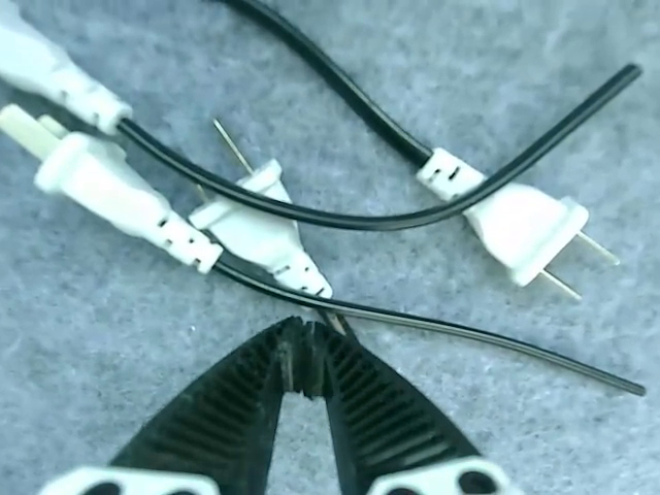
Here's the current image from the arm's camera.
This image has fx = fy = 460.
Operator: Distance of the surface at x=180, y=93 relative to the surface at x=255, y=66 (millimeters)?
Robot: Roughly 19 mm.
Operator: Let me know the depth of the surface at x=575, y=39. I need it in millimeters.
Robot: About 109 mm from the camera.
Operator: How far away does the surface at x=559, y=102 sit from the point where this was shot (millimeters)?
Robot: 114 mm from the camera.
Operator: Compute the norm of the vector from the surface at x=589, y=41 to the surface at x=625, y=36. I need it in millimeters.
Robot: Straight line: 8 mm.
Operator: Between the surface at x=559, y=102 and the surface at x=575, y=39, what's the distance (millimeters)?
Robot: Around 14 mm.
